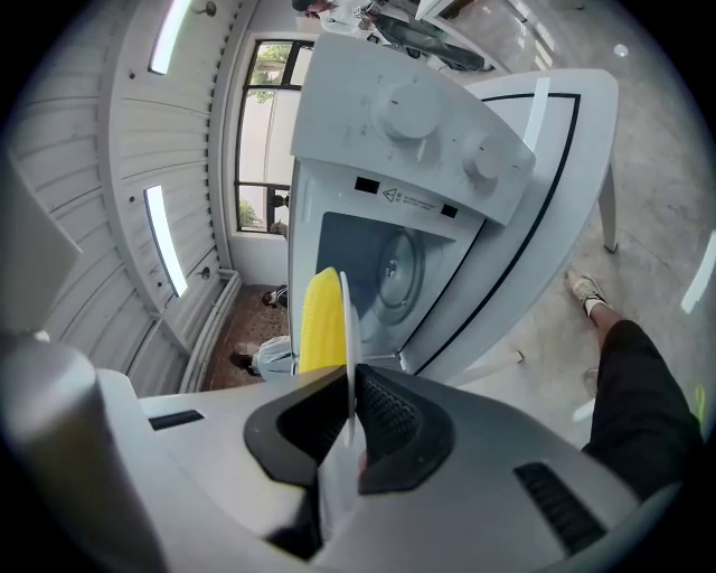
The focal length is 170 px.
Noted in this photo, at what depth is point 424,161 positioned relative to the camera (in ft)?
0.362

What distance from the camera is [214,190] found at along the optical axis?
2.091 m

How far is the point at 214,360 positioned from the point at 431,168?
321.2 centimetres

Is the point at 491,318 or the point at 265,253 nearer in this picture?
the point at 491,318

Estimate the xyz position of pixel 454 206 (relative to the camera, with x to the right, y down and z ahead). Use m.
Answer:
(0.110, -0.089, 0.167)

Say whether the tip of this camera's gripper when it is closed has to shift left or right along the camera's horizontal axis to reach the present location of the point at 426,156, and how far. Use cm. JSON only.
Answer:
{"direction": "right", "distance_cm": 6.0}

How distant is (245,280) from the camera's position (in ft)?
10.963

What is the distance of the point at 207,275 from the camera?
6.240ft

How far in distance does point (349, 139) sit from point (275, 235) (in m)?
3.441

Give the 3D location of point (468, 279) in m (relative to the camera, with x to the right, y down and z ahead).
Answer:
(0.167, -0.008, 0.231)

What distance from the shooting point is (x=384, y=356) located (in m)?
0.361

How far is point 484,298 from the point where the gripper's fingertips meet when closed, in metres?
0.215

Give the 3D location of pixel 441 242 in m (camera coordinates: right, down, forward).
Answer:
(0.128, -0.065, 0.240)

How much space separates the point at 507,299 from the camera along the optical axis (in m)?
0.179

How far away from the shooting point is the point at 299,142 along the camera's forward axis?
95mm

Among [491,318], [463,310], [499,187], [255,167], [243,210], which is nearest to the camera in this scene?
[499,187]

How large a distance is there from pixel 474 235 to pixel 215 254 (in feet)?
12.728

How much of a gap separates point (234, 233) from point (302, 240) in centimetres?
366.9

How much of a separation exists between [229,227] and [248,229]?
0.416 meters

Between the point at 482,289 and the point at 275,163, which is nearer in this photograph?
the point at 482,289

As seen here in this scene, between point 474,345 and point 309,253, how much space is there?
0.270 metres

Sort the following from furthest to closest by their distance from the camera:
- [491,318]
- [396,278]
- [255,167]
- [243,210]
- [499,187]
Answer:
[243,210] → [255,167] → [396,278] → [491,318] → [499,187]

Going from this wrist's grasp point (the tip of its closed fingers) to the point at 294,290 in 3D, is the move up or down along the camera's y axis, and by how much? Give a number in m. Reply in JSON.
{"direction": "up", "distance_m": 0.045}

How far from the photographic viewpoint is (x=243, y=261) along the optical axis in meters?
3.071

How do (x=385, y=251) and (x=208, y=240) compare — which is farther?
(x=208, y=240)

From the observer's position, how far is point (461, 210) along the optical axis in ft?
0.564

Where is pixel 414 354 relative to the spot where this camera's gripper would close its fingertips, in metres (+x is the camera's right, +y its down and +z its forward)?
(0.128, 0.098, 0.233)
